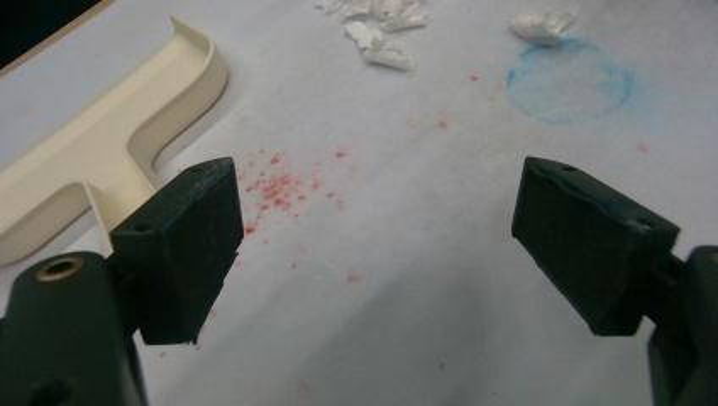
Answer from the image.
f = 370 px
1. Distance between pixel (x=444, y=378) and pixel (x=359, y=352) please
Measure in millimeters. Number only.
27
2. Who's closer to the camera, pixel (x=295, y=312) or pixel (x=444, y=378)?
pixel (x=444, y=378)
3. Which of these is closer to the viewer: pixel (x=525, y=384) or pixel (x=515, y=27)?
pixel (x=525, y=384)
4. Checking: how far is pixel (x=121, y=46) from my camera right now in millimeters? Number only.
292
